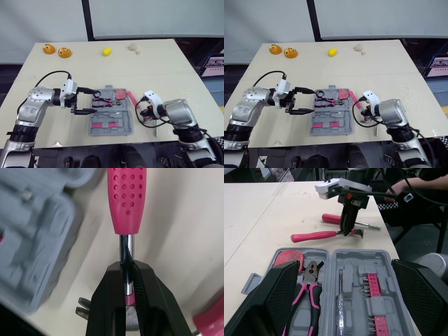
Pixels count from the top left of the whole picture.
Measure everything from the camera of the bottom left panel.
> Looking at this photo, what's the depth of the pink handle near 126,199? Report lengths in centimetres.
Close to 7.9 cm.
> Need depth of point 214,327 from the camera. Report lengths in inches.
3.7 in from the camera.
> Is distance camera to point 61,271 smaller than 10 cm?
No
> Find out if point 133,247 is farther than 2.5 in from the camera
Yes
